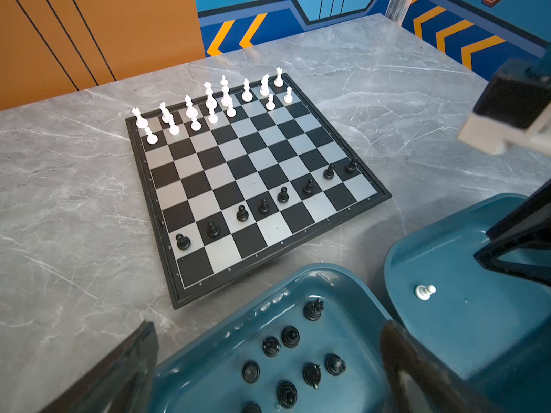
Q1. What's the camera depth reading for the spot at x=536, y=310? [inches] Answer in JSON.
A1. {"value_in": 11.5}

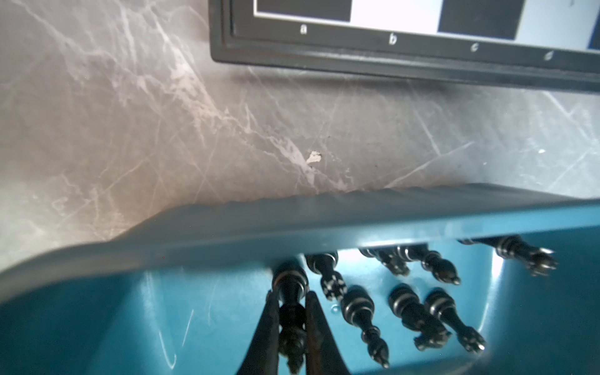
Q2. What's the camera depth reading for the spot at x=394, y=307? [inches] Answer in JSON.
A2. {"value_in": 5.1}

